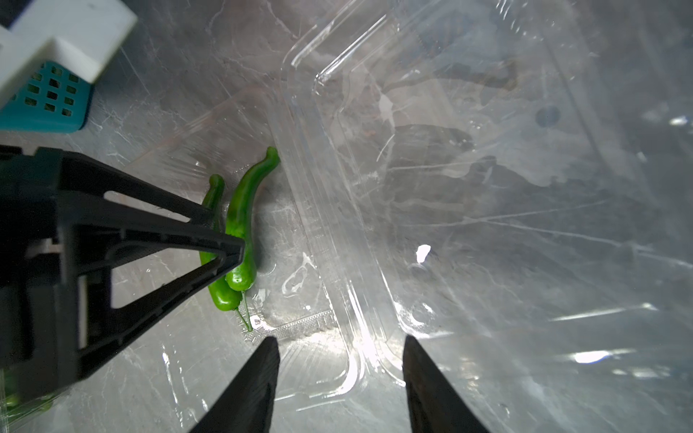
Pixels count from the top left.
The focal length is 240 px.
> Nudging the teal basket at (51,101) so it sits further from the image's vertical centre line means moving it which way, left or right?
left
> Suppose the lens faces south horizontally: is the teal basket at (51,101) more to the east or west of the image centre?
east
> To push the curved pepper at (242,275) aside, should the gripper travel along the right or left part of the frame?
left
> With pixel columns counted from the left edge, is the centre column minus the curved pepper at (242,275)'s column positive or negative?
positive
